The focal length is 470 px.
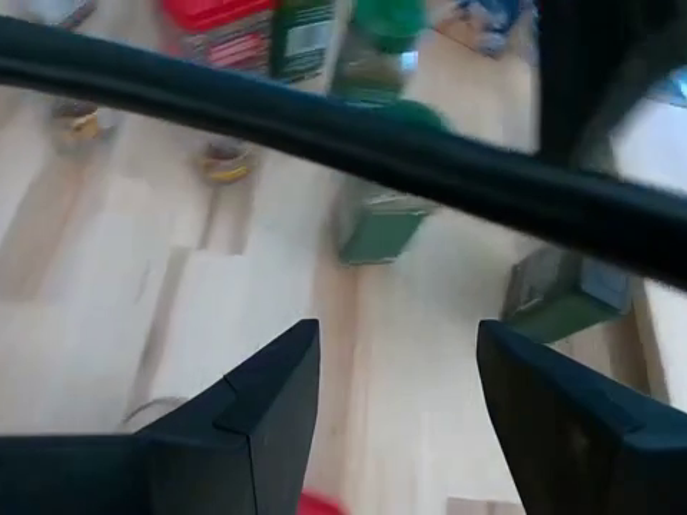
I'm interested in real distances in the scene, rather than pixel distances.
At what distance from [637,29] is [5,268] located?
0.318 meters

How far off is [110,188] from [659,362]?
1.147 feet

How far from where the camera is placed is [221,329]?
10.56 inches

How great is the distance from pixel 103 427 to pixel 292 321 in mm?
111

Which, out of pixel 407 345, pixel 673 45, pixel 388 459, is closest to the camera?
pixel 673 45

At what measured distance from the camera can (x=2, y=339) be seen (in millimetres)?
245

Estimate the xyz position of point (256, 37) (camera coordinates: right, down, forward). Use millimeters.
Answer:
(-55, -141, 298)

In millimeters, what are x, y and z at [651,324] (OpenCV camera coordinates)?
(189, 41, 274)

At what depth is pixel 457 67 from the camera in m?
0.403

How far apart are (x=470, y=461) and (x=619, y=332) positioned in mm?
149

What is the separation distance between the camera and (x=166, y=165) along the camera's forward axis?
0.306 metres

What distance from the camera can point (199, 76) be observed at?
0.177 feet

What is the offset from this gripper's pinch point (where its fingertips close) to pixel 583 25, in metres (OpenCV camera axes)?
(0.072, -0.103, 0.055)

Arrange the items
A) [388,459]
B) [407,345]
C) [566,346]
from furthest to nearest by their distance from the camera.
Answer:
1. [566,346]
2. [407,345]
3. [388,459]

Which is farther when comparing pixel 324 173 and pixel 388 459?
pixel 324 173

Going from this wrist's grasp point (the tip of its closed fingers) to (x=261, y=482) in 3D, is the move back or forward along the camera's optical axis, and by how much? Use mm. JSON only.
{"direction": "back", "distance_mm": 45}

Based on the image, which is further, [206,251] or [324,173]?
[324,173]

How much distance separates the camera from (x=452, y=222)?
33.1 centimetres

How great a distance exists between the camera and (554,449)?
0.231ft

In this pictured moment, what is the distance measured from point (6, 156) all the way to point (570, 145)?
0.316 meters

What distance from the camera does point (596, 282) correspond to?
0.764ft

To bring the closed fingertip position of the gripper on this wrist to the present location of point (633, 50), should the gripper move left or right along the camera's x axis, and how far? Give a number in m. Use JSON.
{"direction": "right", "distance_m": 0.086}

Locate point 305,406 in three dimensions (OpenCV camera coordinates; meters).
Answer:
(-0.007, 0.028, 0.087)

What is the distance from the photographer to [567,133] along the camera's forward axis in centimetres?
18.0

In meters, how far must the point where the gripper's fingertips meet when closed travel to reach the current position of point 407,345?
0.182

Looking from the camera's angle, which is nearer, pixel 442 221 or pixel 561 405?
pixel 561 405

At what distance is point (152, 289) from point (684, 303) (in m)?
0.328
